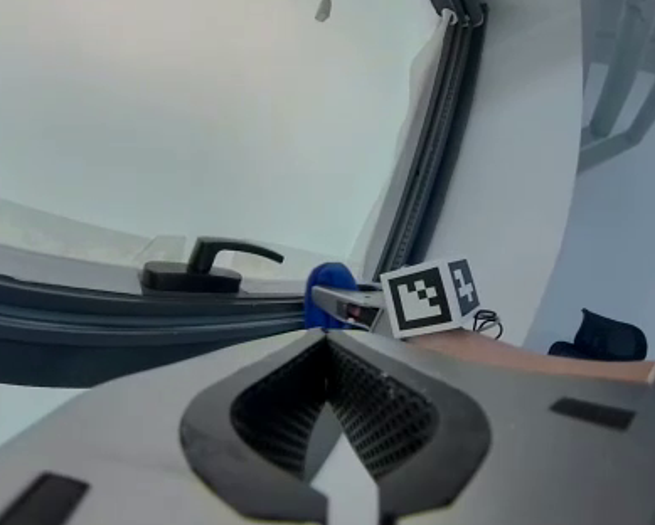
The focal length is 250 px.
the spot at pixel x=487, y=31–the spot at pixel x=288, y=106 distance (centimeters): 65.0
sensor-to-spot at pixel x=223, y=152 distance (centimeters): 26.0
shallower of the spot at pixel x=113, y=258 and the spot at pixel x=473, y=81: spot at pixel x=113, y=258
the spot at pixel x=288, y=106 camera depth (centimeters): 28.9
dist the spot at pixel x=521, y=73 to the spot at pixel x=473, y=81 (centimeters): 11.8
